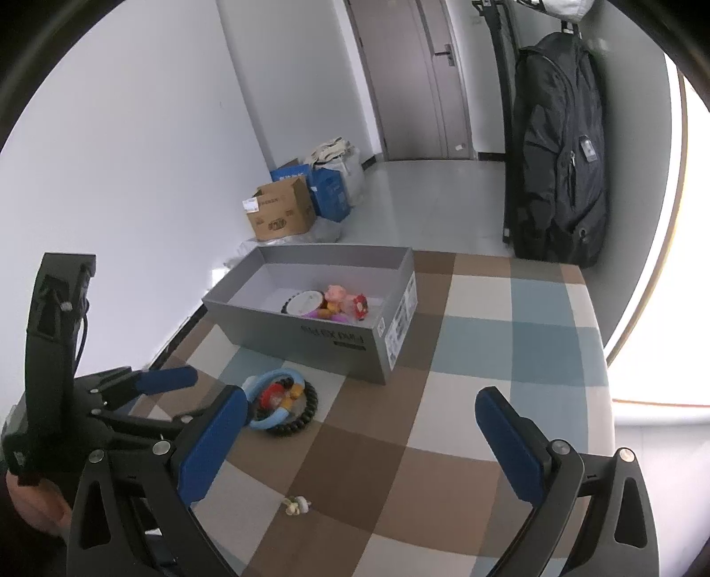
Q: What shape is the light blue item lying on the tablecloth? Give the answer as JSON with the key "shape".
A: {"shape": "ring"}
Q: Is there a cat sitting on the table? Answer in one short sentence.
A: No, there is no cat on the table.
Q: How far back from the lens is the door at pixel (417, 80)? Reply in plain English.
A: 165.0 cm, roughly.
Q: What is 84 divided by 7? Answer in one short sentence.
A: 84 divided by 7 is 12.
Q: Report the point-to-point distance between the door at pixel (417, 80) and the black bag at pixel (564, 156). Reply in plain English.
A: Approximately 219.1 cm.
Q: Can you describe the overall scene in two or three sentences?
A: A table with a checked cloth holds an open grey box containing small colourful items, with a few more small items lying on the cloth. Black gripper parts with blue pads reach in from the edges of the view. Behind the table are white walls, a pale floor with some packages on it, and a closed door.
